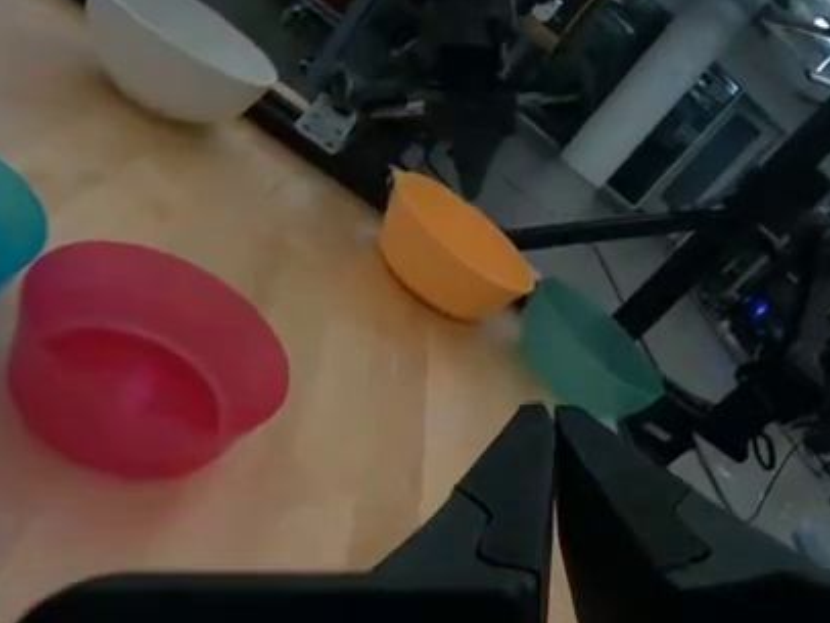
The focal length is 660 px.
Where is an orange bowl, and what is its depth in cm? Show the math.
Location: (452, 258)
Opposite edges: (389, 206), (510, 303)
Size in the image = sqrt((510 - 389)^2 + (303 - 206)^2) = 155 px
True size: about 14.3 cm
Distance from the camera = focal length * true size / size in the image = 660 * 14.3 / 155 = 60.9 cm
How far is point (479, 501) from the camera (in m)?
0.071
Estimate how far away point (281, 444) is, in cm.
36.3
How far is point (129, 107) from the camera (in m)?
0.525
